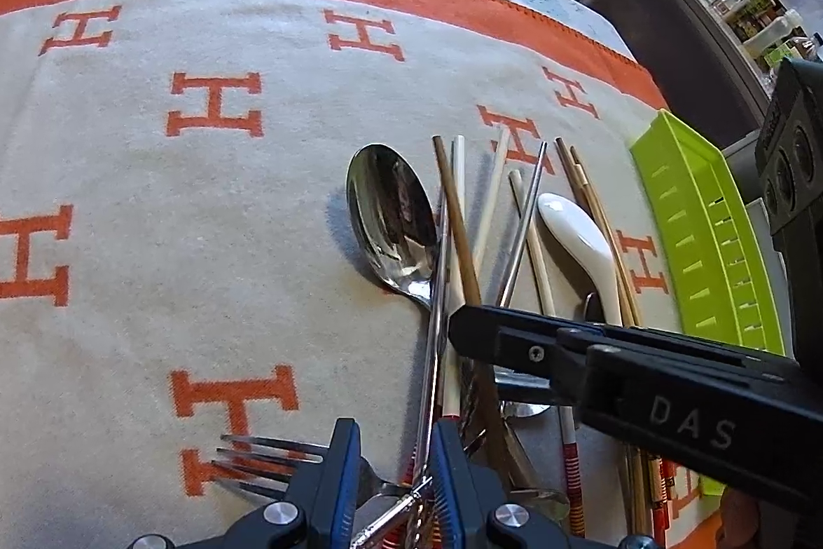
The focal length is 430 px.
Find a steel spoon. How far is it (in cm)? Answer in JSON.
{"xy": [391, 220], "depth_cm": 17.4}
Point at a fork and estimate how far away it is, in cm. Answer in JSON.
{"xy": [375, 484], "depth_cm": 14.5}
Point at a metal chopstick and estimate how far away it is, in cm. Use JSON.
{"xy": [433, 339], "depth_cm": 17.6}
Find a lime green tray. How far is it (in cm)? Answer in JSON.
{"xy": [707, 241], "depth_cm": 24.0}
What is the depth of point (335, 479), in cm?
9.4
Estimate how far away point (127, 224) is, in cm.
15.0
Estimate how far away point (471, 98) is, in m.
0.24
